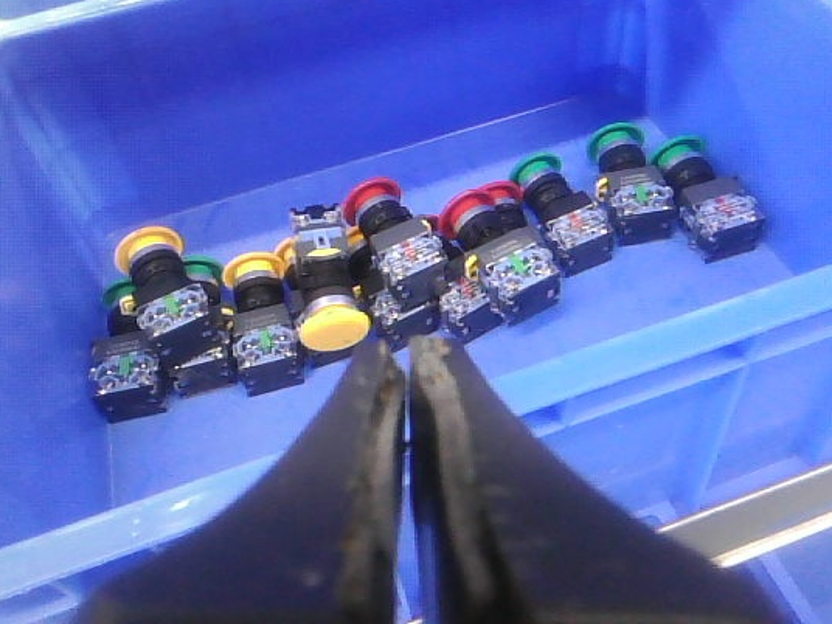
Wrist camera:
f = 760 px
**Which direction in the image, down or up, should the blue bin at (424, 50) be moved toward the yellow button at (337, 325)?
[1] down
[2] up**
[1] down

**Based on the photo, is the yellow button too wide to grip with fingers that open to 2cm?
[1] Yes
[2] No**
[1] Yes

